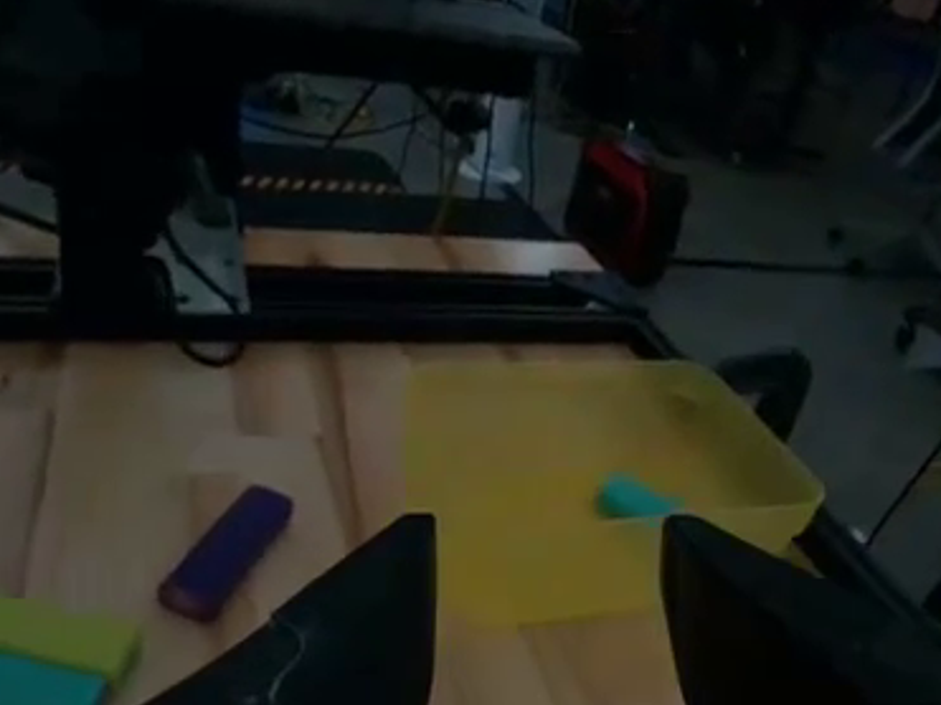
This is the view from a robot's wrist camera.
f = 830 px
**Up or down from the gripper's aim in the wrist cam: how far to the purple block seen at (216, 566), in meters?**
0.130 m down

**I need to know whether the yellow-green block seen at (29, 630) is less than 0.18 m from the hand's fingertips. Return a boolean.**
false

**I need to know whether the yellow tray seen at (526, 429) is less than 0.2 m from the hand's fingertips. Return a boolean.**
false

**For alignment with the purple block seen at (216, 566), what lateral step should the arm take, in meters?**
0.121 m to the left

**how far in front of the tool tip is the purple block seen at (216, 566), along the approach
Give it in meters.**
0.211 m

